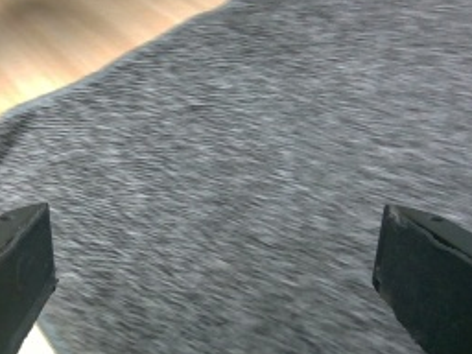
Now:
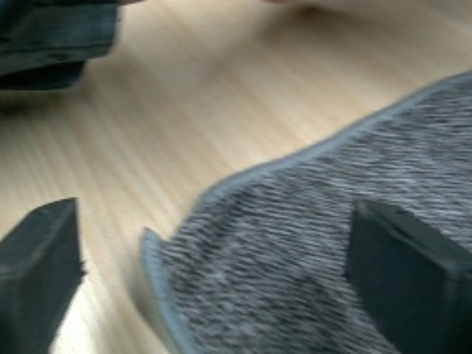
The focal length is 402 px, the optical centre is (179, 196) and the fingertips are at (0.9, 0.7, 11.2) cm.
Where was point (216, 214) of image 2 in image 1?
[1, 129]
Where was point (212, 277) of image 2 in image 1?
[1, 173]
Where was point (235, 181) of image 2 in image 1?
[23, 107]
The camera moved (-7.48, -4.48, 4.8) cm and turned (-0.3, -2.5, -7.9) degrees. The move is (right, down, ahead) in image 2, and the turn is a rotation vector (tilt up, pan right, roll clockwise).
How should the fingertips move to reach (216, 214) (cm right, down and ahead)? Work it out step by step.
In image 1: (1, 129)
Lens distortion: small
Without the rotation = (1, 129) rotated by (0.3, 2.5, 7.9) degrees = (32, 106)
Parallax in x = 32 - 216 = -184 px
Pixels from centre = 32 - 179 = -147 px
Depth = (focal length * move right - pixels from centre * move ahead) / parallax = (402 * (-7.48) - (-147) * 4.8) / (-184) = (-3006.96 - (-705.6)) / (-184) = -2301.36 / (-184) = 12.5 cm
Right of the camera = (x - centre x) * depth / focal length = (216 - 179) * 12.5 / 402 = 1.2 cm
Down from the camera = (y - centre y) * depth / focal length = (214 - 196) * 12.5 / 402 = 0.6 cm
Offset = (right, down, depth) - fingertips = (1.2, 0.6, 12.5) - (0.9, 0.7, 11.2) = (0.3, -0.1, 1.3) cm
Between the fingers? maybe
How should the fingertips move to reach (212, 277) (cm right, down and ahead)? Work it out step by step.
In image 1: (1, 173)
Lens distortion: small
Without the rotation = (1, 173) rotated by (0.3, 2.5, 7.9) degrees = (26, 149)
Parallax in x = 26 - 212 = -186 px
Pixels from centre = 26 - 179 = -153 px
Depth = (focal length * move right - pixels from centre * move ahead) / parallax = (402 * (-7.48) - (-153) * 4.8) / (-186) = (-3006.96 - (-734.4)) / (-186) = -2272.56 / (-186) = 12.2 cm
Right of the camera = (x - centre x) * depth / focal length = (212 - 179) * 12.2 / 402 = 1.0 cm
Down from the camera = (y - centre y) * depth / focal length = (277 - 196) * 12.2 / 402 = 2.5 cm
Offset = (right, down, depth) - fingertips = (1.0, 2.5, 12.2) - (0.9, 0.7, 11.2) = (0.1, 1.8, 1.0) cm
Between the fingers? no
